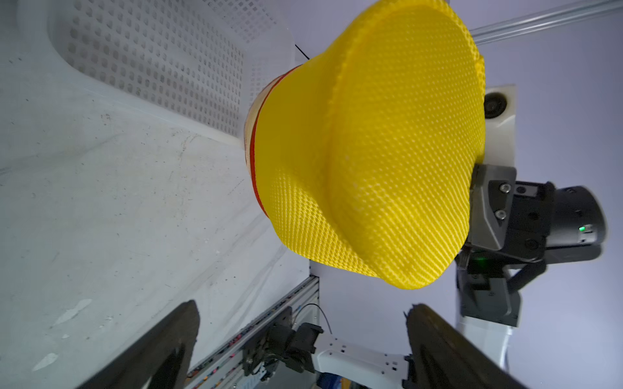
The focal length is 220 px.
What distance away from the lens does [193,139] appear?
1.257 ft

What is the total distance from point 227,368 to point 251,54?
636 millimetres

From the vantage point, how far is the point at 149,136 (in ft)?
1.058

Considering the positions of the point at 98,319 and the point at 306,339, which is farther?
the point at 306,339

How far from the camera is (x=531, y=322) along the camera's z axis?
1.831ft

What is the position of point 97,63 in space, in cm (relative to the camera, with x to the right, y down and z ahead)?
(-25.3, -14.6, 26.4)

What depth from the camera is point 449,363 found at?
0.073m

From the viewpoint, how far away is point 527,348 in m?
0.561

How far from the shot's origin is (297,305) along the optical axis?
2.334 ft

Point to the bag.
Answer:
(371, 151)

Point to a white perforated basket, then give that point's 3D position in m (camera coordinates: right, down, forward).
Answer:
(169, 61), at (-0.212, -0.189, 0.338)

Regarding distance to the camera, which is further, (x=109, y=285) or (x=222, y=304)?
(x=222, y=304)

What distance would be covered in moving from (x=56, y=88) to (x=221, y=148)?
0.227m

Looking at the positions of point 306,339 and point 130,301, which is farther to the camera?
point 306,339

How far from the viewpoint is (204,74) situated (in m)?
0.393

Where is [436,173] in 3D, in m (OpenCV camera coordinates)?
(0.056, -0.007, 0.094)

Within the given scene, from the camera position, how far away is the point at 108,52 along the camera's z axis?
274 millimetres

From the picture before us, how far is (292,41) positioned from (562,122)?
2.196 ft
